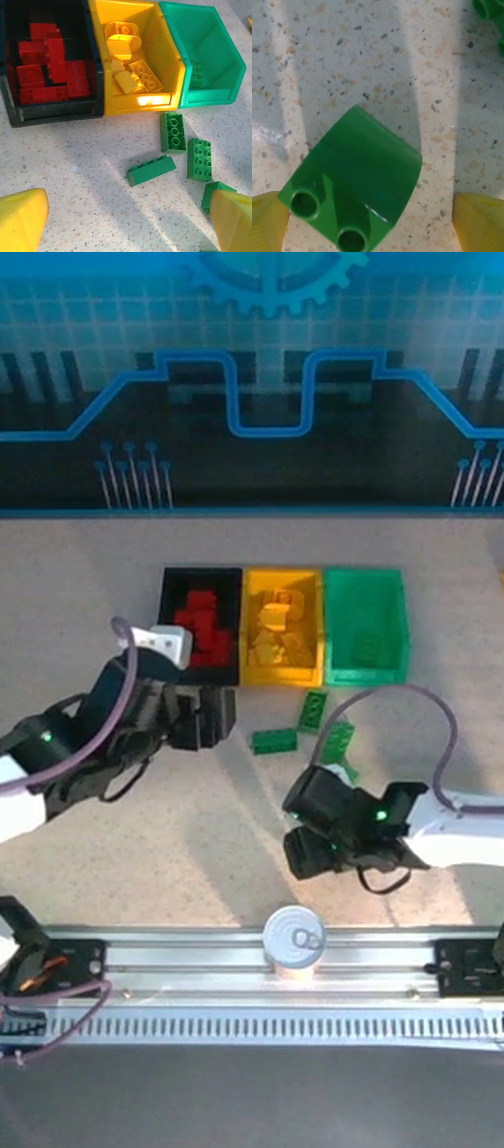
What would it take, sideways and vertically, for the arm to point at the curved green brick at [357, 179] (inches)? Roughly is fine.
left by 0 inches, then up by 1 inch

